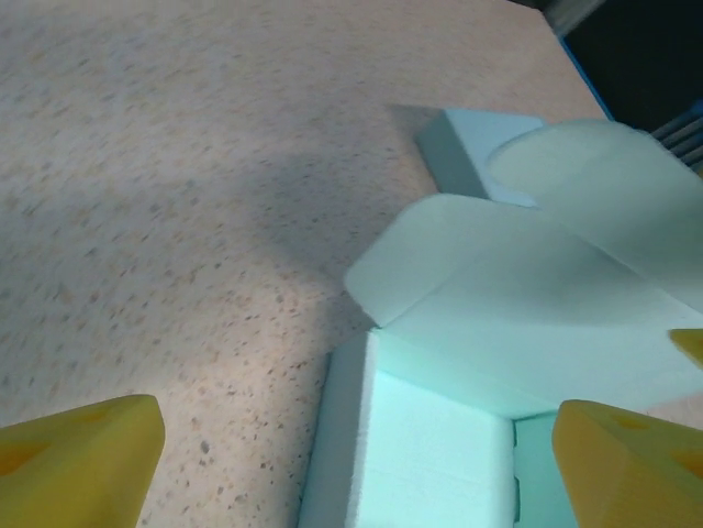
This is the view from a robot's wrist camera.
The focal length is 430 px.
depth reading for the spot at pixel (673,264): 17 centimeters
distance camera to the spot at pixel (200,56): 29 centimeters
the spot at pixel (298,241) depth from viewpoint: 27 centimeters
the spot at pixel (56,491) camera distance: 6 centimeters
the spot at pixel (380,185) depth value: 33 centimeters
